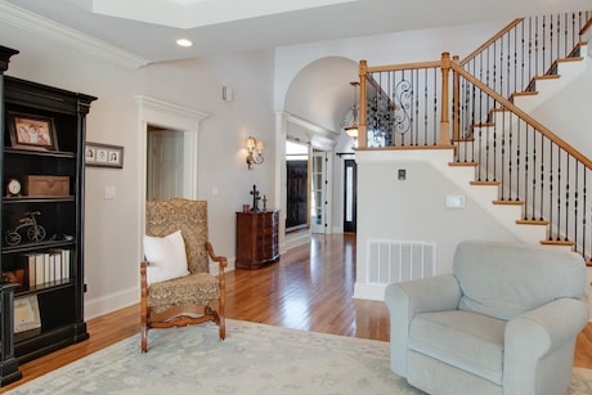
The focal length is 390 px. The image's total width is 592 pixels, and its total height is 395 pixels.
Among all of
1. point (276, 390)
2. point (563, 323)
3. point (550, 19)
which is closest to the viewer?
point (563, 323)

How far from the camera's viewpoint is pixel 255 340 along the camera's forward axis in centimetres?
323

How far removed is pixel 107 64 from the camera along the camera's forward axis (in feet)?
13.1

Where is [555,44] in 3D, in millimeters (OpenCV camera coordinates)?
(3798, -2242, 5379)

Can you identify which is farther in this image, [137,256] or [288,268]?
[288,268]

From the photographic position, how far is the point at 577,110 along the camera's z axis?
15.7 ft

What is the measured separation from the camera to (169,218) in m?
3.70

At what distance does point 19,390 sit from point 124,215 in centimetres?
192

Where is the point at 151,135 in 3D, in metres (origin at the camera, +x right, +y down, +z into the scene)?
(-2.00, -0.87, 5.67)

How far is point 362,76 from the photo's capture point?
4.42 meters

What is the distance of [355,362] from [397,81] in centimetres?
507

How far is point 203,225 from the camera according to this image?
3862 mm

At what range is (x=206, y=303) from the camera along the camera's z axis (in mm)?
3420

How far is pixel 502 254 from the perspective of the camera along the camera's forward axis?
2522 mm

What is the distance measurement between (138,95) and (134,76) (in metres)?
0.20

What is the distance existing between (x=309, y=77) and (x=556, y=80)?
4.17 meters

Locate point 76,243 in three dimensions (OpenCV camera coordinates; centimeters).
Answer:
(-179, 38, 341)

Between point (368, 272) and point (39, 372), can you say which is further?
point (368, 272)

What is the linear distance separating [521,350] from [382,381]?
98 centimetres

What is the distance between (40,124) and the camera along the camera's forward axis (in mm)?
3270

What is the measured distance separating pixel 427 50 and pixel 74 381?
6.10 meters

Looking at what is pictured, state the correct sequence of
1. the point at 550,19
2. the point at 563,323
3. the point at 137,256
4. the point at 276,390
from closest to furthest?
1. the point at 563,323
2. the point at 276,390
3. the point at 137,256
4. the point at 550,19

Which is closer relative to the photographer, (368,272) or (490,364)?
(490,364)
